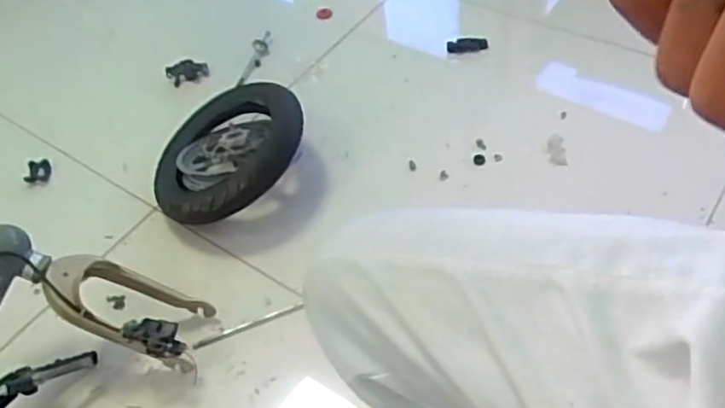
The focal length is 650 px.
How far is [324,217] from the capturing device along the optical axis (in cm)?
112.1

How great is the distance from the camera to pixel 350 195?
3.737ft

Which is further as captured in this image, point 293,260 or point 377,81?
point 377,81

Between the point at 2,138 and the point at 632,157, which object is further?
the point at 2,138

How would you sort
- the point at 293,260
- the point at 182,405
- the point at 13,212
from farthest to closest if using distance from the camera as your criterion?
the point at 13,212 > the point at 293,260 > the point at 182,405

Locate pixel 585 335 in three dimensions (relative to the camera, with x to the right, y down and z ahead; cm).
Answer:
(12.5, 7.3, 36.6)

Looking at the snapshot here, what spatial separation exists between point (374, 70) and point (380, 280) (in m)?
0.925

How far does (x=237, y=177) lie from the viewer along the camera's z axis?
3.388 feet

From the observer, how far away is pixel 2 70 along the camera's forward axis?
56.16 inches

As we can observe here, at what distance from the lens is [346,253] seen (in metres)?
0.480

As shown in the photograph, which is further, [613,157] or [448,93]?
[448,93]

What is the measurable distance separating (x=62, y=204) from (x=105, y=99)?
0.277m

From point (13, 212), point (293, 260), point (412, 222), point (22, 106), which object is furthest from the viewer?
point (22, 106)

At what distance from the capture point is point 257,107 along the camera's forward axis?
3.716 feet

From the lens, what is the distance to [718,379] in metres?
0.311

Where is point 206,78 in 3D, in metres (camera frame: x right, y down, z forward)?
(-0.325, -0.263, 1.364)

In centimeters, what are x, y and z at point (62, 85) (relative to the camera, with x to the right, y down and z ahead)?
(-60.4, -23.8, 131.4)

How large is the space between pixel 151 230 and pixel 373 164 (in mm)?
396

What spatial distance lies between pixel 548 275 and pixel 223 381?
66.6cm

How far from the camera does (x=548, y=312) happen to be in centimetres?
38.2

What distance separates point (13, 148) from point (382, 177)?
2.405 feet

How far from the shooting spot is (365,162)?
3.822ft

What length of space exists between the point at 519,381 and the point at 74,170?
3.476ft
